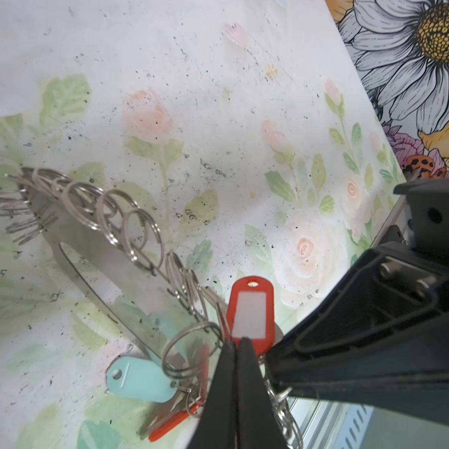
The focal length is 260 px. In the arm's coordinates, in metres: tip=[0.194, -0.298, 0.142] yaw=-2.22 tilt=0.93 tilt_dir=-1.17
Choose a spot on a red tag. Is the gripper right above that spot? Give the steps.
Red tag: at (251, 305)
Where the gripper would land: (138, 325)
Error right in the picture: about 0.020 m
Error up in the picture: about 0.017 m
Picture right, in the arm's axes = (cos(yaw), sin(yaw)) = (cos(-2.22), sin(-2.22)) = (-0.605, -0.797)
Picture up, in the arm's axes = (-sin(yaw), cos(yaw)) = (0.797, -0.605)
Move = error right * picture right + error up * picture up = 0.020 * (-0.605, -0.797) + 0.017 * (0.797, -0.605) = (0.001, -0.026) m
New position = tip + move = (0.194, -0.298) + (0.001, -0.026) = (0.195, -0.324) m
Length of the move = sqrt(0.001^2 + (-0.026)^2) = 0.026 m
Lined up (within 0.02 m)? 0.026 >= 0.02, so no
